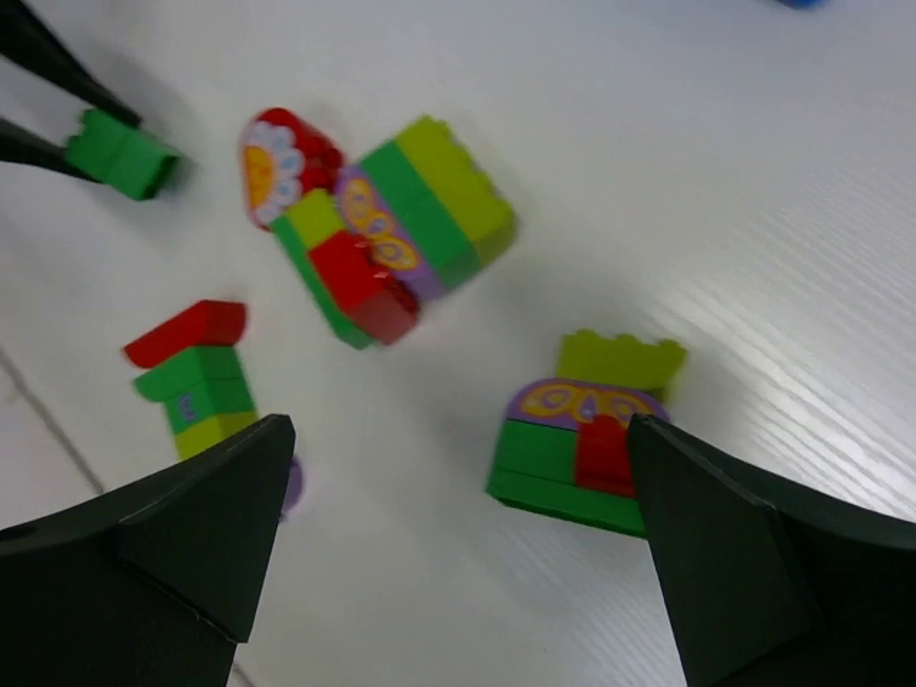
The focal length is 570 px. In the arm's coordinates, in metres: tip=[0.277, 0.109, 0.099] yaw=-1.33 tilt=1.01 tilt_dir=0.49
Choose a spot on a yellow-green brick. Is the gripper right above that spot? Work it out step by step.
Yellow-green brick: at (202, 435)
Spot straight below the gripper: (523, 425)
Error right in the image ≈ -0.173 m
Error up in the image ≈ -0.007 m
Image right, in the arm's axes = (cos(yaw), sin(yaw)) = (cos(-1.33), sin(-1.33)) = (0.238, -0.971)
Image up, in the arm's axes = (-sin(yaw), cos(yaw)) = (0.971, 0.238)
Move = error right × image right + error up × image up = -0.173 × (0.238, -0.971) + (-0.007) × (0.971, 0.238) = (-0.048, 0.166) m
New position = tip + move = (0.277, 0.109) + (-0.048, 0.166) = (0.229, 0.275) m
Distance to move = √((-0.048)² + 0.166²) = 0.173 m
Lined up (within 0.02 m)? 0.173 ≥ 0.02, so no
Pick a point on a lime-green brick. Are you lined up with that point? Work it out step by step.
Lime-green brick: at (440, 158)
Spot straight below the gripper: (523, 425)
Error right in the image ≈ -0.037 m
Error up in the image ≈ 0.112 m
Image right, in the arm's axes = (cos(yaw), sin(yaw)) = (cos(-1.33), sin(-1.33)) = (0.238, -0.971)
Image up, in the arm's axes = (-sin(yaw), cos(yaw)) = (0.971, 0.238)
Move = error right × image right + error up × image up = -0.037 × (0.238, -0.971) + 0.112 × (0.971, 0.238) = (0.100, 0.063) m
New position = tip + move = (0.277, 0.109) + (0.100, 0.063) = (0.377, 0.172) m
Distance to move = √(0.100² + 0.063²) = 0.118 m
Lined up (within 0.02 m)? 0.118 ≥ 0.02, so no
